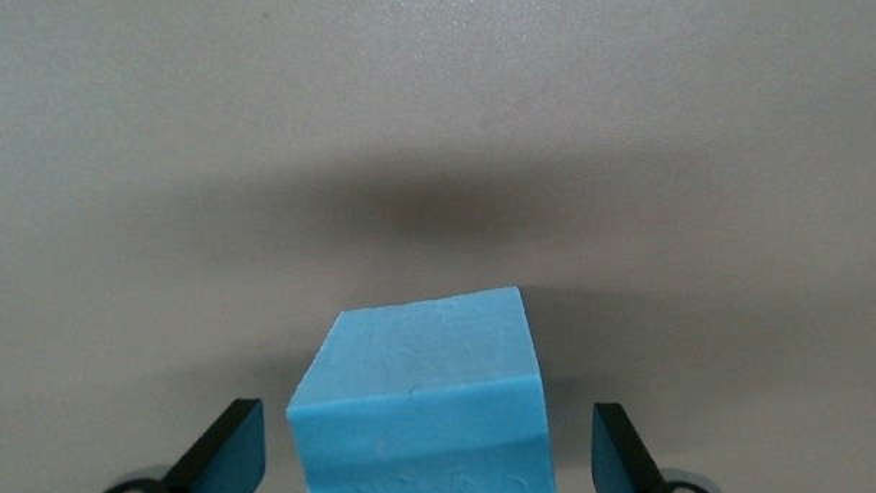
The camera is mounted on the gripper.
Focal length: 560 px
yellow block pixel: not found
fingertips to the blue block seen at <421, 428>: 0.043 m
